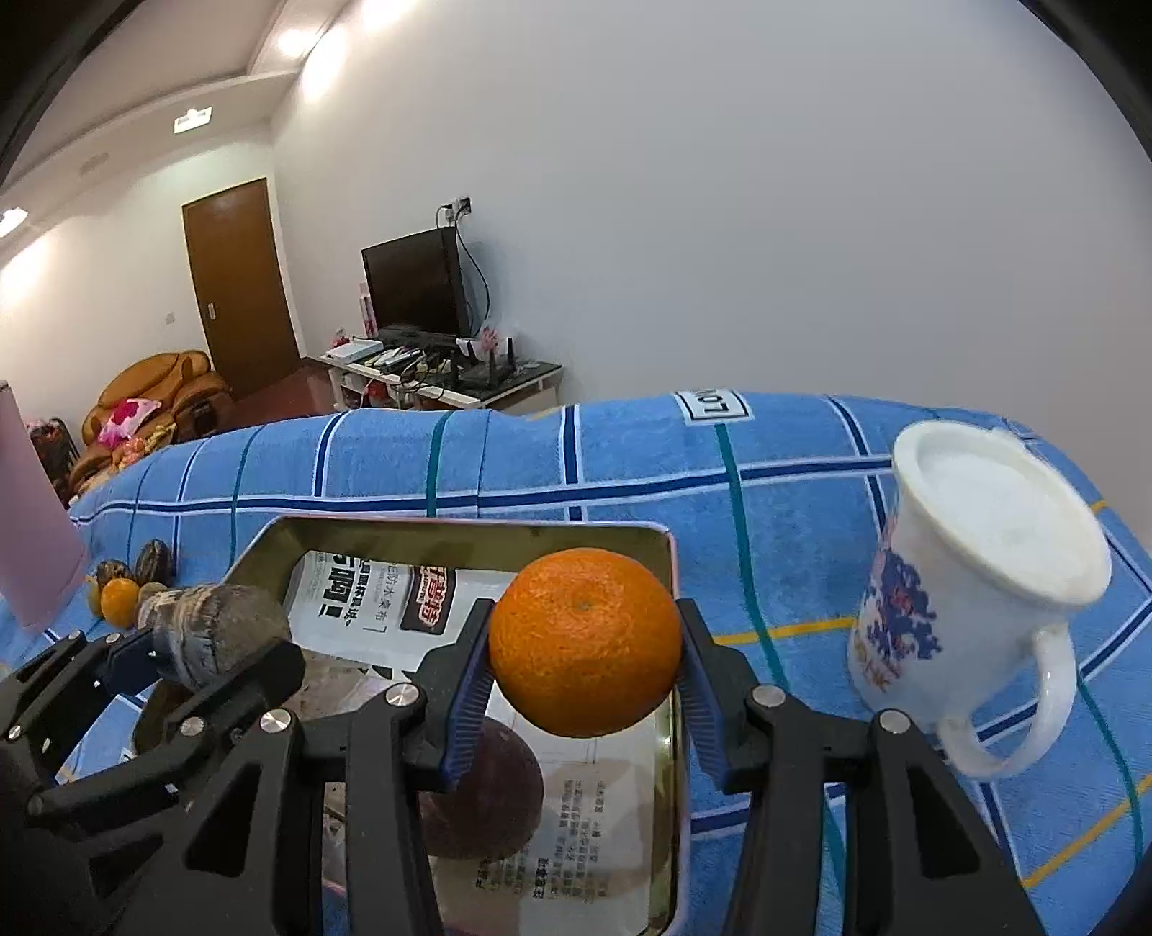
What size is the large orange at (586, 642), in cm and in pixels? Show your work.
Real size ≈ 4.4 cm
Endpoints: (489, 642), (680, 642)
Size in pixels = 680 − 489 = 191 px
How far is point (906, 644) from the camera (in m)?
0.112
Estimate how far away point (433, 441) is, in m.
0.236
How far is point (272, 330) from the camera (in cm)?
329.1
